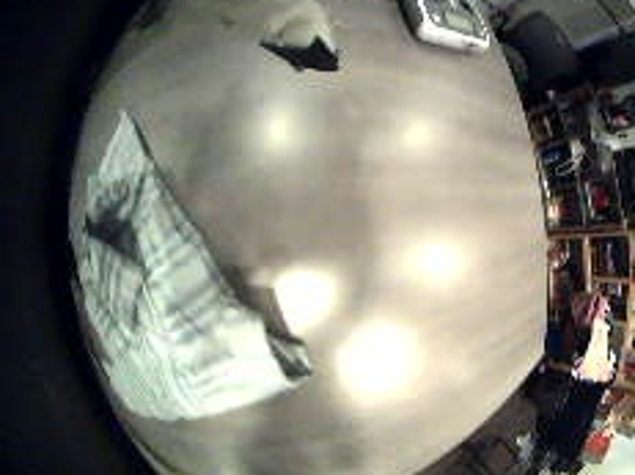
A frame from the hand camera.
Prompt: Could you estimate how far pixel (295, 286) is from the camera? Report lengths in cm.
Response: 22.4cm

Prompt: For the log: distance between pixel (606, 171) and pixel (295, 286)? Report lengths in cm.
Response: 218.6cm

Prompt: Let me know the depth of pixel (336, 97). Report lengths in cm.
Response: 23.0cm

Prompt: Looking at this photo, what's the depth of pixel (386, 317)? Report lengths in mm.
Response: 223mm

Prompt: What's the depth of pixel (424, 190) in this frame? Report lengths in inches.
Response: 9.0in

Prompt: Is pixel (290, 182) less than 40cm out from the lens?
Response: yep

